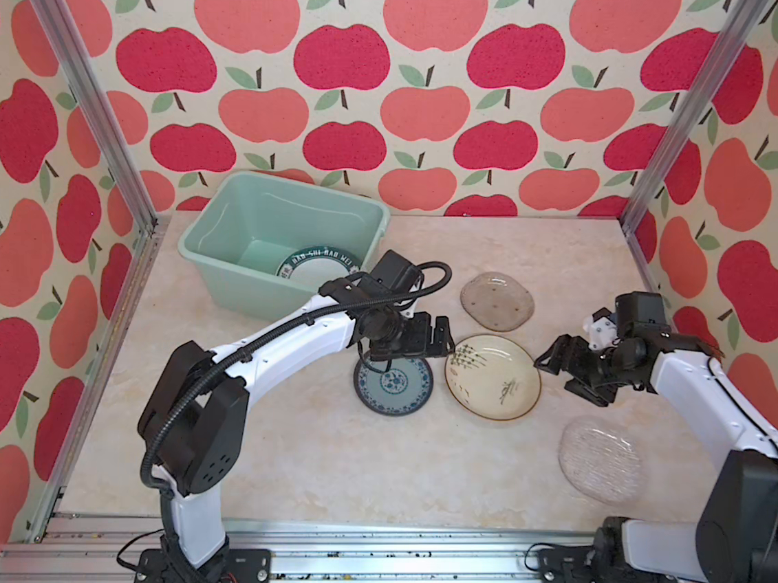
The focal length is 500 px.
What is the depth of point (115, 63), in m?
0.968
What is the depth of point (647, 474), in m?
0.858
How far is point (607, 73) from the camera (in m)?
0.989
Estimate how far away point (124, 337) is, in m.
1.039
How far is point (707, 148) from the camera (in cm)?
99.7
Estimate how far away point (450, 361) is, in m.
0.960
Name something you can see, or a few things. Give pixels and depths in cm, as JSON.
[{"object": "clear glass textured plate", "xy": [603, 460], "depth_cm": 86.9}]
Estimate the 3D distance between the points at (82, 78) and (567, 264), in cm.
107.8
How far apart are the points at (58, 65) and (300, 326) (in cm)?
74.2
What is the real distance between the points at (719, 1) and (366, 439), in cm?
98.5
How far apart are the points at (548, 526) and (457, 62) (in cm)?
84.1
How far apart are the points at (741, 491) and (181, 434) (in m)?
0.488
